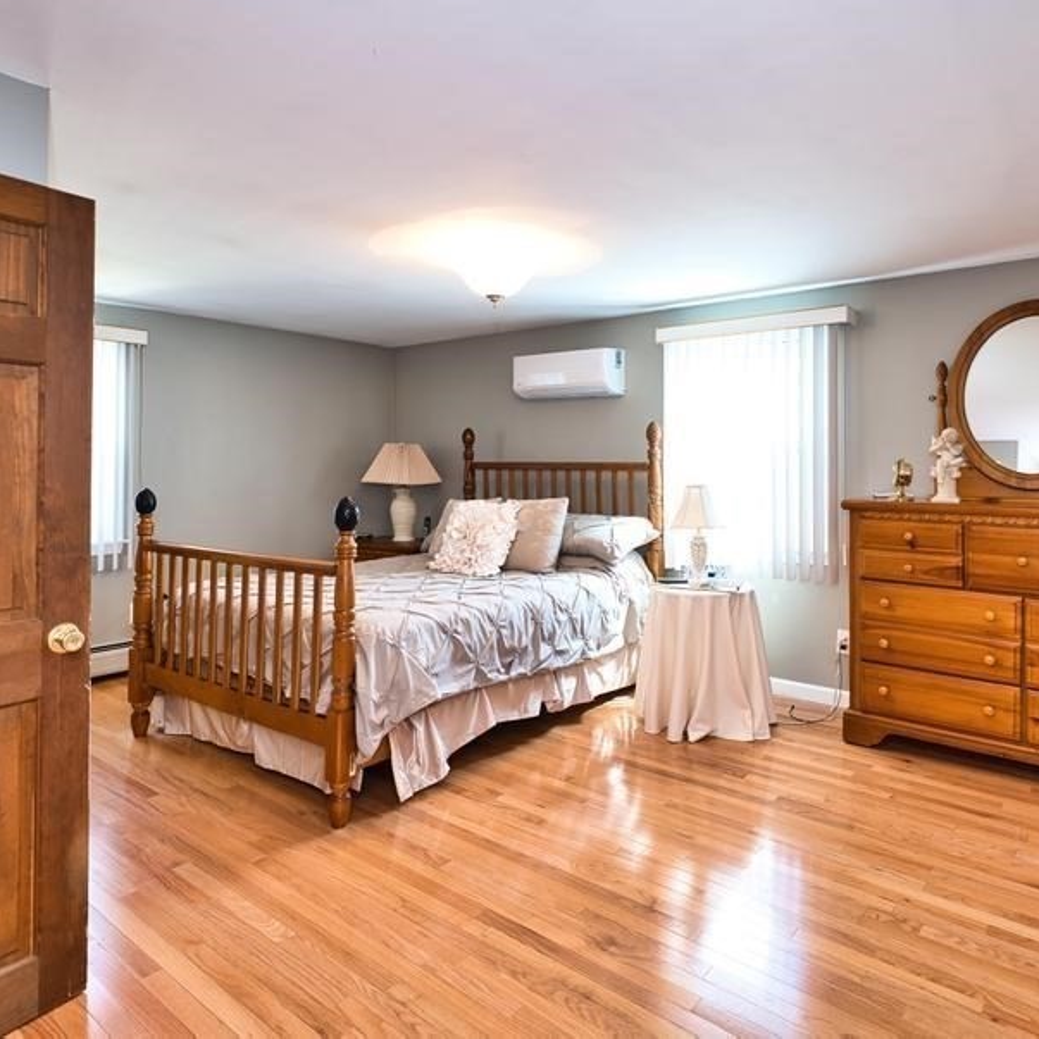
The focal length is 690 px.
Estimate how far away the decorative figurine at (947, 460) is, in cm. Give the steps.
Opposite edges: (946, 428), (950, 503)
True span ≈ 34.9 cm
Apparent span = √((950 - 946)² + (503 - 428)²) = 75 px
Depth = focal length · true span / apparent span = 690 · 34.9 / 75 = 321.1 cm
